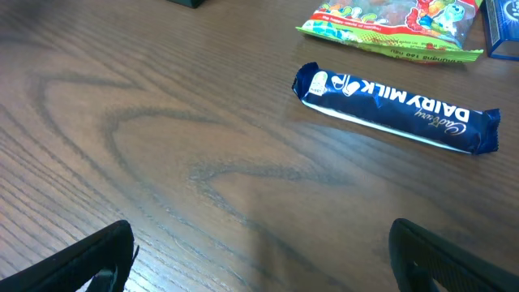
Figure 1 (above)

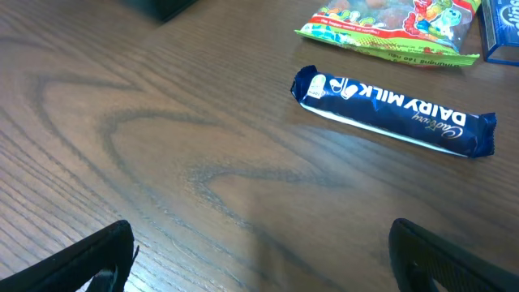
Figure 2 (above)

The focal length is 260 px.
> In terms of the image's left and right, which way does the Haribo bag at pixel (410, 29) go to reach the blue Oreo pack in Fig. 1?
right
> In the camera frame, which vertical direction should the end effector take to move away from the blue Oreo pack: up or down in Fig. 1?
down
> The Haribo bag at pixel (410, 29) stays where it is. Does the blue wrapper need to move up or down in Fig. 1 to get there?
up
